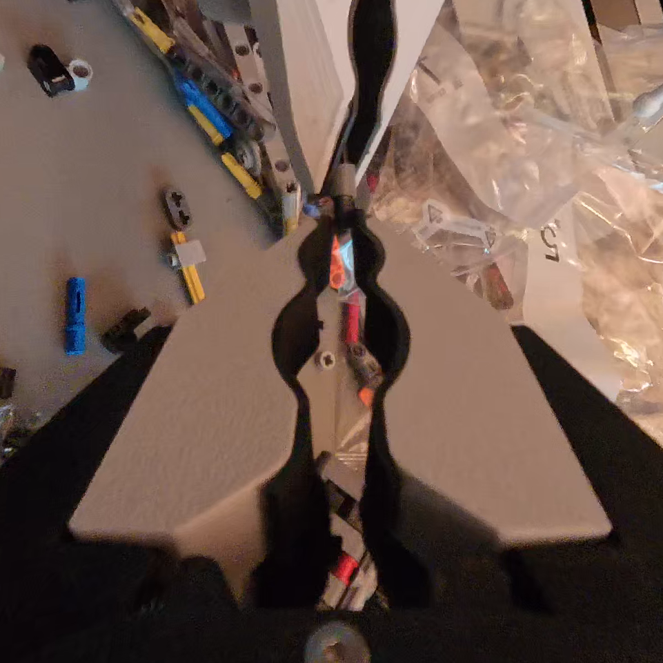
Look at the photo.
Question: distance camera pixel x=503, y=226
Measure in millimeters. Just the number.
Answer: 254

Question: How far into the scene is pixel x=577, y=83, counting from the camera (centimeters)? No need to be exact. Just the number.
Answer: 33

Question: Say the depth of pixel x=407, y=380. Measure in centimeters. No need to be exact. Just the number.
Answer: 9

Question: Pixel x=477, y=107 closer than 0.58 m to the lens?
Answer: Yep

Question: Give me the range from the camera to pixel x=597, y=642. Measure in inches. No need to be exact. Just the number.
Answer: 2

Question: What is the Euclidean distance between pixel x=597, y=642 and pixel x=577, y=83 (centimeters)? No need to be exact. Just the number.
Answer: 36

